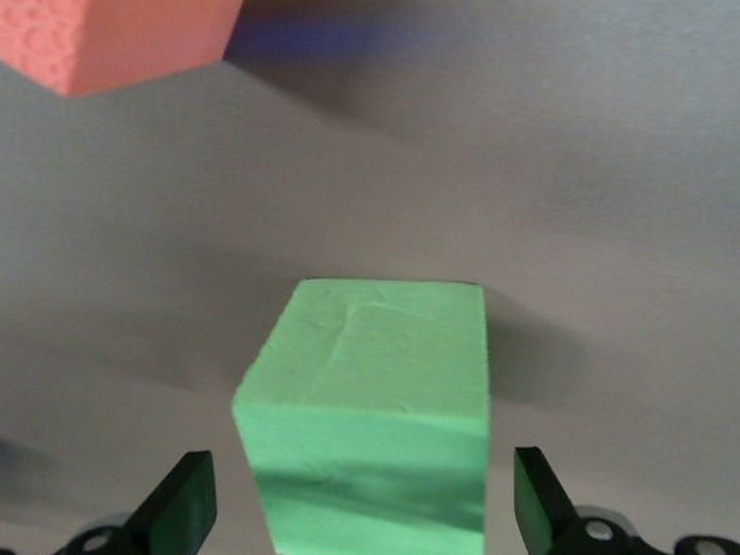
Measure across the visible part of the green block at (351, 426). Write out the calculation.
True size ≈ 5.8 cm
Endpoints: (236, 421), (487, 432)
Apparent size = √((487 − 236)² + (432 − 421)²) = 251 px
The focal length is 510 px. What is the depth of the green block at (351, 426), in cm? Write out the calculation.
Depth = focal length × true size / apparent size = 510 × 5.8 / 251 = 11.8 cm
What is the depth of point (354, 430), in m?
0.115
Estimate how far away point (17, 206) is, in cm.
17.1
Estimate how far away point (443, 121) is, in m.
0.139
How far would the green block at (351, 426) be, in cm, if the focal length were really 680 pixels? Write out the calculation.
Depth = focal length × true size / apparent size = 680 × 5.8 / 251 = 15.7 cm
